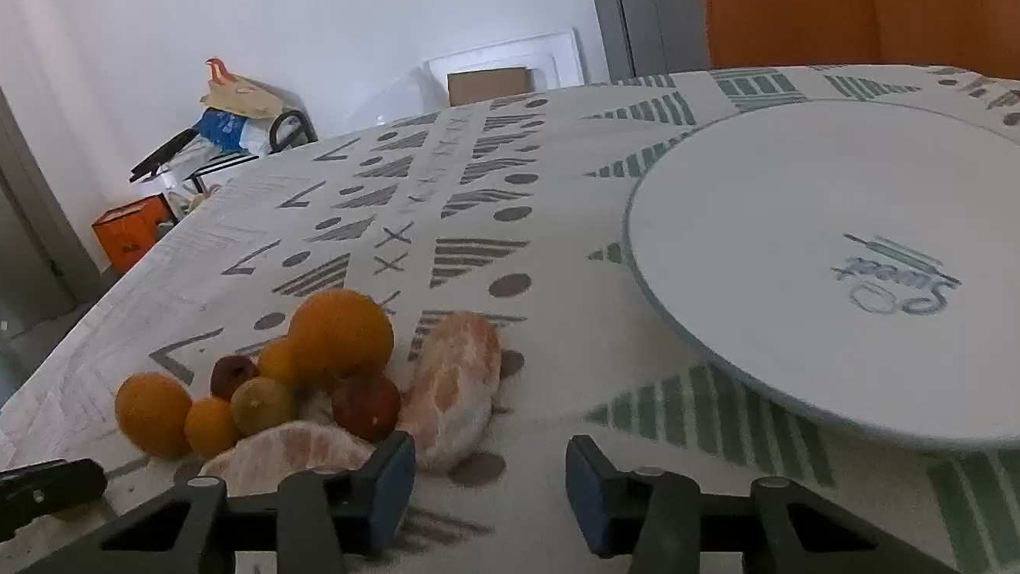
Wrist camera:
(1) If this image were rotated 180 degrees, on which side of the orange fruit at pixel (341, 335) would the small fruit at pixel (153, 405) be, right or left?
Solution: Right
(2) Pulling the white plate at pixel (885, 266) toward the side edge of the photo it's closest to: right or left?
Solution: Right
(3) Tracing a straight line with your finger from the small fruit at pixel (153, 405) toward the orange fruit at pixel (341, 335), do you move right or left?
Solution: Right
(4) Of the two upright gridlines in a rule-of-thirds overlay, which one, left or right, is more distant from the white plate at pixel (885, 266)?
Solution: Left
